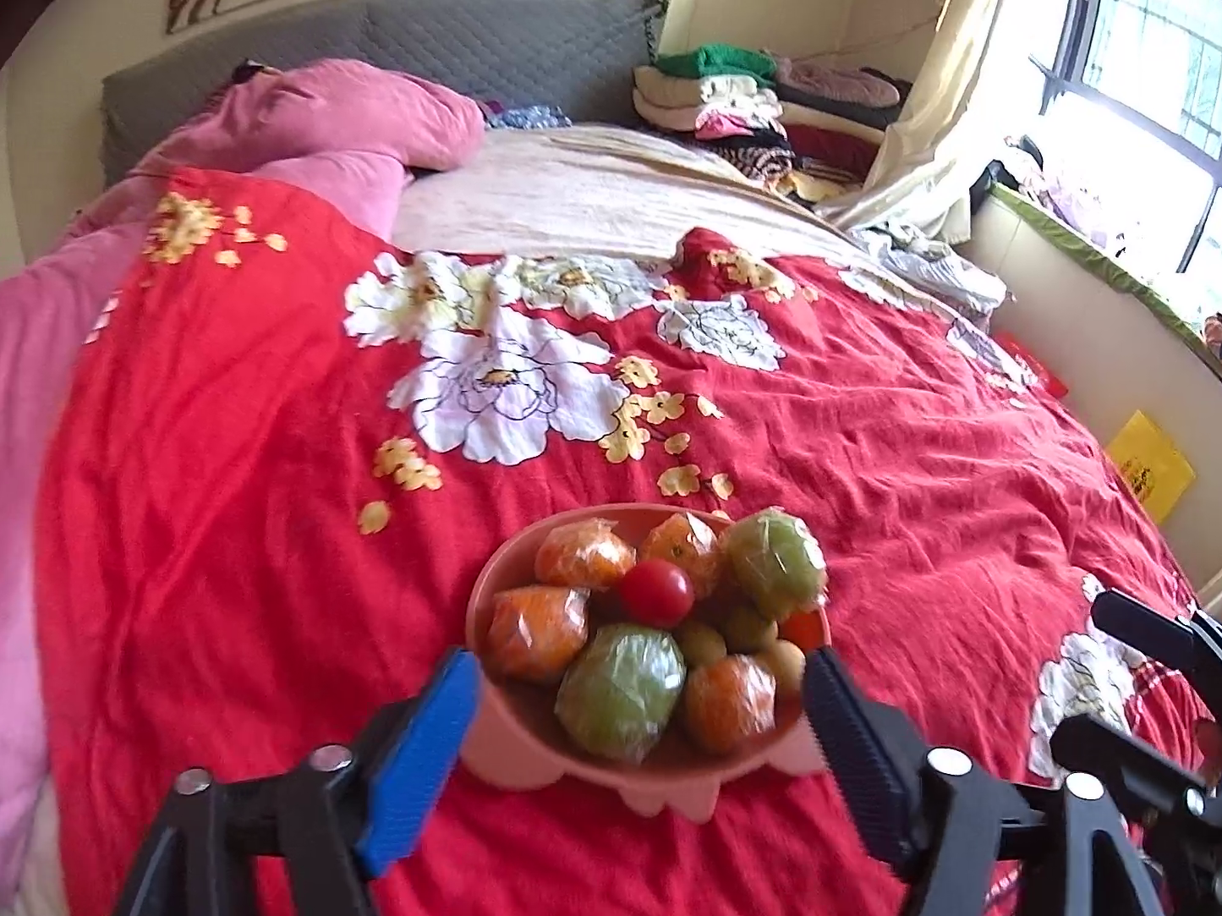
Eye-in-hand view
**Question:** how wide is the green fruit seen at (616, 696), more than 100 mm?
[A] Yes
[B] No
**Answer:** [B] No

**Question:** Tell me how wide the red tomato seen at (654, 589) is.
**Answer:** 29 mm

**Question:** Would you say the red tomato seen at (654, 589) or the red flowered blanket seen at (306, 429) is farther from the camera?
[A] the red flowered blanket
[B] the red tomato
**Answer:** [A] the red flowered blanket

